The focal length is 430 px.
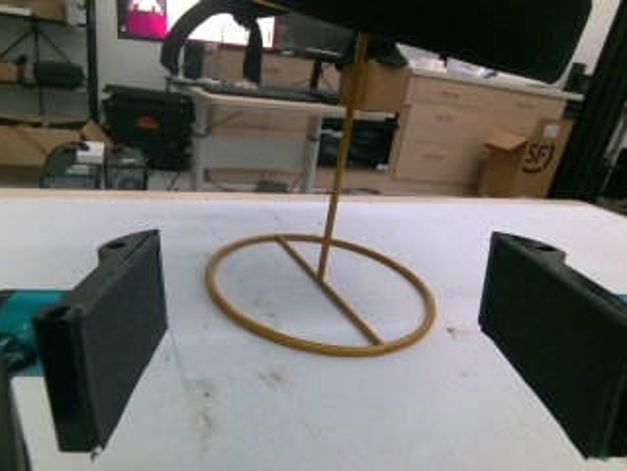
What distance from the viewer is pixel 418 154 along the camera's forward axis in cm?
306.0

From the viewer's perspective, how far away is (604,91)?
1299 mm

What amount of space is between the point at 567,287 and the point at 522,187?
307.8cm

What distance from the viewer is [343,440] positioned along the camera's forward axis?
0.18m

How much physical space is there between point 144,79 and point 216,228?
2830 mm

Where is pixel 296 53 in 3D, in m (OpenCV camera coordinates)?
(-0.076, -0.799, 1.870)

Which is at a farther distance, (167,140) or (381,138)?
(381,138)

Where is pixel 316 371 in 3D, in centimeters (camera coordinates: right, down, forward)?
(0.1, 7.0, 21.8)

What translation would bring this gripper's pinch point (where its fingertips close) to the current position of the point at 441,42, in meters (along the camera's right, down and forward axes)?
(0.047, -0.080, 0.050)

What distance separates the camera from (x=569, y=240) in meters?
0.50

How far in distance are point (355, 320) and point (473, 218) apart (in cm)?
30.6

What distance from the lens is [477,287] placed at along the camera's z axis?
342 mm

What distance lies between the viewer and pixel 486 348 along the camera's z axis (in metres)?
0.26

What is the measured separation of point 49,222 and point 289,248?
0.636 ft

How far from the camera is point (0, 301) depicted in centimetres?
7.3

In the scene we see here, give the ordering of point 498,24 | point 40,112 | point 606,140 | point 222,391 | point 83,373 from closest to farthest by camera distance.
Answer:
point 83,373 < point 498,24 < point 222,391 < point 606,140 < point 40,112

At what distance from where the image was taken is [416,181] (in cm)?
314.6

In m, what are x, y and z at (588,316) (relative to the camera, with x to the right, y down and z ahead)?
(0.046, 0.014, 0.074)

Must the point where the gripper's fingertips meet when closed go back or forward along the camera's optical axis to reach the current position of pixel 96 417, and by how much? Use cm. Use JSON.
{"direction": "back", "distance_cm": 4.8}

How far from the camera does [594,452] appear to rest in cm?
7.3

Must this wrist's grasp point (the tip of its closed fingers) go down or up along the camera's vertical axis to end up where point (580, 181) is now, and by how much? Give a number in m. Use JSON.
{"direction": "up", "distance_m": 0.176}

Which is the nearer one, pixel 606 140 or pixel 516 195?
pixel 606 140

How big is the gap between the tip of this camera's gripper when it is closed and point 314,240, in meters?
0.26

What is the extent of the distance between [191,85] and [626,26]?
1.37 m

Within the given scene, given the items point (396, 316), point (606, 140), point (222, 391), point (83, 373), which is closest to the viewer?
point (83, 373)

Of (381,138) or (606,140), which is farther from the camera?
(381,138)

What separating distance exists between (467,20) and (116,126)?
2.77m
